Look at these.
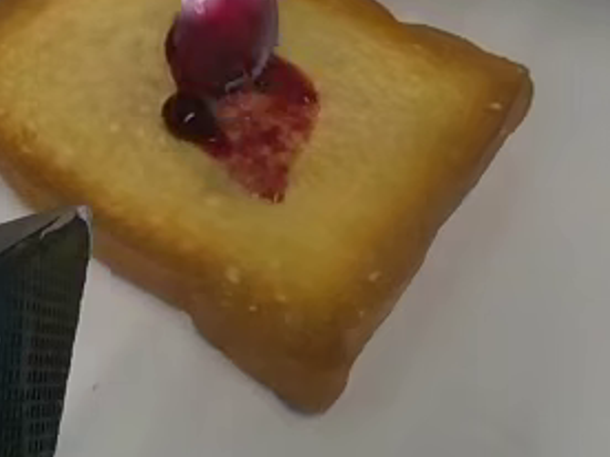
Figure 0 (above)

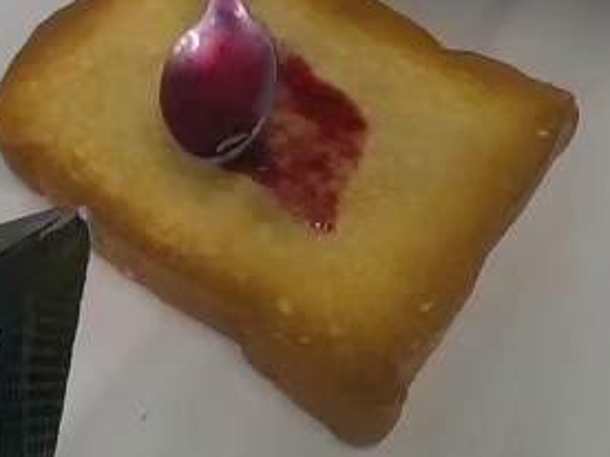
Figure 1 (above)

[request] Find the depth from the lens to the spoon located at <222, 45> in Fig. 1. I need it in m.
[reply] 0.200 m.
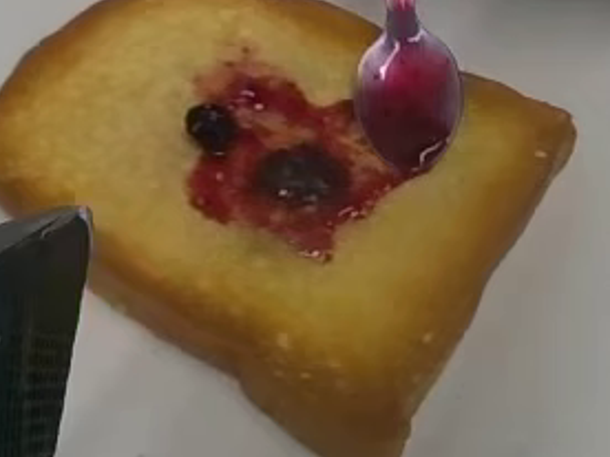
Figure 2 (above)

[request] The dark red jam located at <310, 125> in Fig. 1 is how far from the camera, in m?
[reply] The depth is 0.221 m.
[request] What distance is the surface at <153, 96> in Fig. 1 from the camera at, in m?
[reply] Close to 0.226 m.
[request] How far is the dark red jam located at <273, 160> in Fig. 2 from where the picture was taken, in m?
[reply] 0.216 m.
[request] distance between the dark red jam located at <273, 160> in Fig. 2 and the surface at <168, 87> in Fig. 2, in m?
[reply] Around 0.038 m.
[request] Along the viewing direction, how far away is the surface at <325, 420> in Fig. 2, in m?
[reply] Around 0.183 m.
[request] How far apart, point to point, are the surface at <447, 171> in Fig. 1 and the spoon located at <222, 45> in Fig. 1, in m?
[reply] About 0.063 m, straight-line.
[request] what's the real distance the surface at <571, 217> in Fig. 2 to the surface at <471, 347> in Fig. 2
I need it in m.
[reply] Approximately 0.053 m.
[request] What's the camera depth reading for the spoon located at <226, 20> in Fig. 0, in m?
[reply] 0.209 m.
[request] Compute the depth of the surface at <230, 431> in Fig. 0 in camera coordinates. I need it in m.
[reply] 0.199 m.
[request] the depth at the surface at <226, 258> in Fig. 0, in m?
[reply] The camera is 0.194 m from the surface at <226, 258> in Fig. 0.
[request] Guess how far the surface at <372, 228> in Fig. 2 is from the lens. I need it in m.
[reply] Looks like 0.206 m.
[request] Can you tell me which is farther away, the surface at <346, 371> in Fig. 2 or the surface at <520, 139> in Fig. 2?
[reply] The surface at <520, 139> in Fig. 2 lies farther out.
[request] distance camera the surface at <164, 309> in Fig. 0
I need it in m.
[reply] 0.215 m or so.
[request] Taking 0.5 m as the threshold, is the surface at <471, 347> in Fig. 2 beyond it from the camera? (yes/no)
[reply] No
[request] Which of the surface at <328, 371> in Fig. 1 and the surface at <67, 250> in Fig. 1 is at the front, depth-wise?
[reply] Should be the surface at <67, 250> in Fig. 1.
